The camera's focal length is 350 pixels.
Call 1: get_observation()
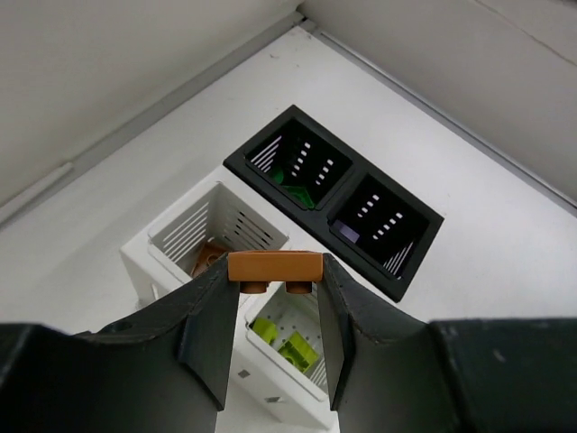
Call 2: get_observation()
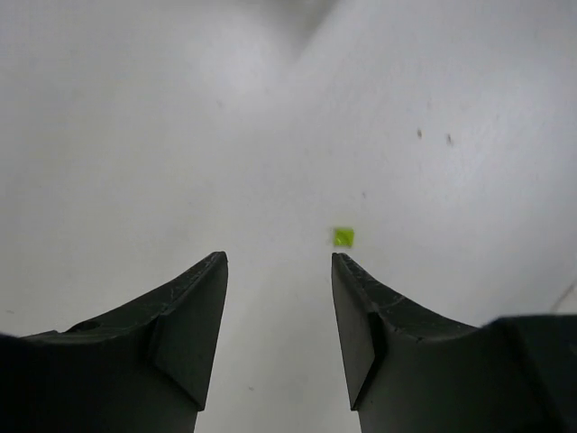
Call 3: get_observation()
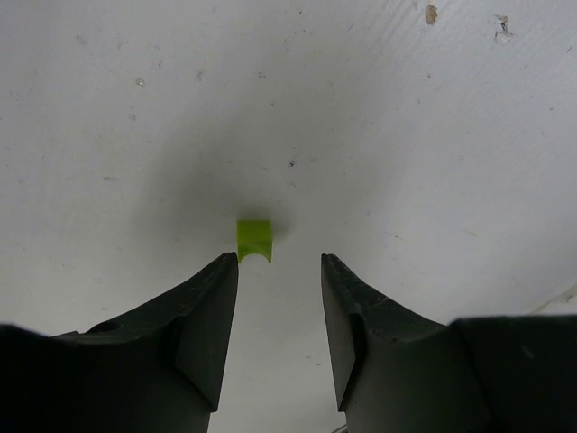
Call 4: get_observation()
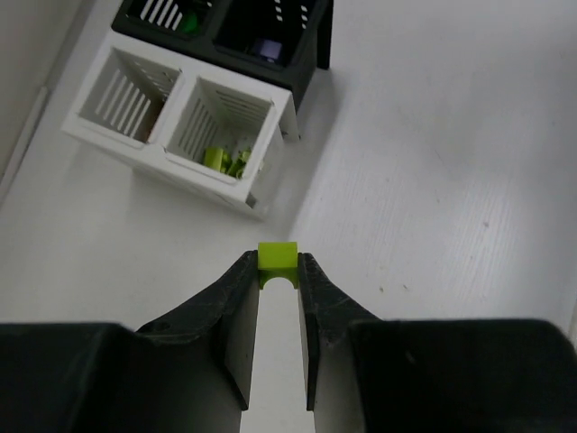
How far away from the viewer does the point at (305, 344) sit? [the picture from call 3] Looks like 9.6 inches.
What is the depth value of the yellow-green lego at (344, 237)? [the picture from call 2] Looks like 12.6 inches.
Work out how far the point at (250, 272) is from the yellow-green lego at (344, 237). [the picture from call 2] Around 3.6 inches.
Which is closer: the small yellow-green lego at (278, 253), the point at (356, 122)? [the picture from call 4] It's the small yellow-green lego at (278, 253).
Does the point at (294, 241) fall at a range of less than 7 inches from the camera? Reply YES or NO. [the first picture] NO
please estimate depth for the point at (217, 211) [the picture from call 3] Roughly 6.2 inches.
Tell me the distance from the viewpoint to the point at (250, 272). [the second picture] The point at (250, 272) sits about 12.8 inches away.
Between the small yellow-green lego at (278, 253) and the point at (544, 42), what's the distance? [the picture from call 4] Approximately 19.5 inches.
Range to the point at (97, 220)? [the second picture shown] The depth is 12.5 inches.
